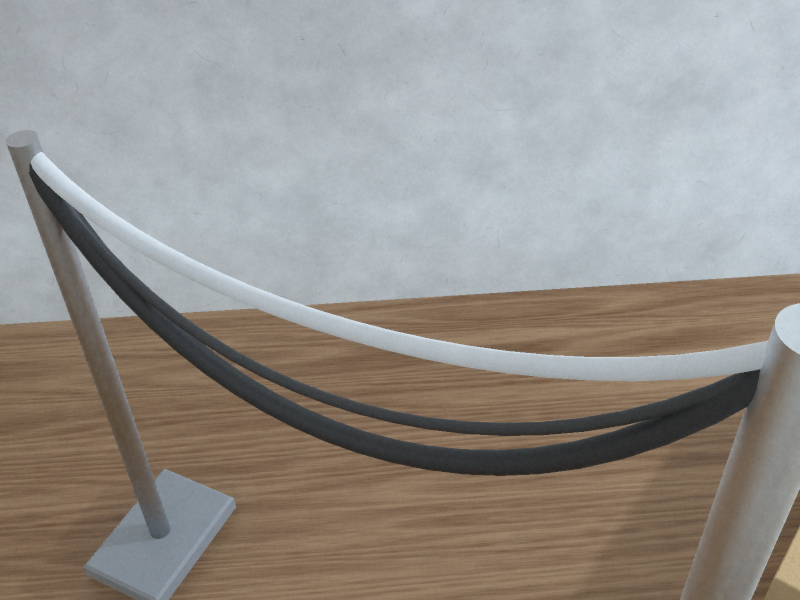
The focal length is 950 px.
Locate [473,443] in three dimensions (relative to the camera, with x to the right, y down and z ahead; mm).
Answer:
(55, 108, 714)

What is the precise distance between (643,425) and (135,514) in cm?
41.6

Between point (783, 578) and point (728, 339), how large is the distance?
0.268 metres

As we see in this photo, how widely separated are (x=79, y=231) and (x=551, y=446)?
0.243 meters

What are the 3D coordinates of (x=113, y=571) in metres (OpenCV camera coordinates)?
(-0.189, 0.179, 0.625)

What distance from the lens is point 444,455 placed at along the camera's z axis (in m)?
0.435

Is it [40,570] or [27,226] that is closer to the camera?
[40,570]

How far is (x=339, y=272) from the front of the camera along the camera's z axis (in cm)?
103.1

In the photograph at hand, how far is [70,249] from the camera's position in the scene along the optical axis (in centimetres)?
47.3

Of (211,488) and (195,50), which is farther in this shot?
(195,50)

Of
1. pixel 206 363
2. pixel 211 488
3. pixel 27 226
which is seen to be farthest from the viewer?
pixel 27 226

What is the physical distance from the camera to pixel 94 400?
755 millimetres

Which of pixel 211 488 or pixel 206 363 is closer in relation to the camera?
pixel 206 363

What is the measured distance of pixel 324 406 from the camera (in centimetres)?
74.4

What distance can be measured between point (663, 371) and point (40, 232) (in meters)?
0.303

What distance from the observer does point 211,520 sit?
2.140 ft

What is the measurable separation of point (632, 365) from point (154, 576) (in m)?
0.402

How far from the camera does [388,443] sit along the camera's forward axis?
1.486ft

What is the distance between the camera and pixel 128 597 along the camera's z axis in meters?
0.628

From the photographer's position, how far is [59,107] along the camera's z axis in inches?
34.30

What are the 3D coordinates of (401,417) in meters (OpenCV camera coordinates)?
(0.001, 0.054, 0.433)

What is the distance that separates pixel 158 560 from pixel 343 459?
15.1 cm

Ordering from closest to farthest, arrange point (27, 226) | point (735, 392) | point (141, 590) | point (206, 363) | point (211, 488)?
1. point (735, 392)
2. point (206, 363)
3. point (141, 590)
4. point (211, 488)
5. point (27, 226)
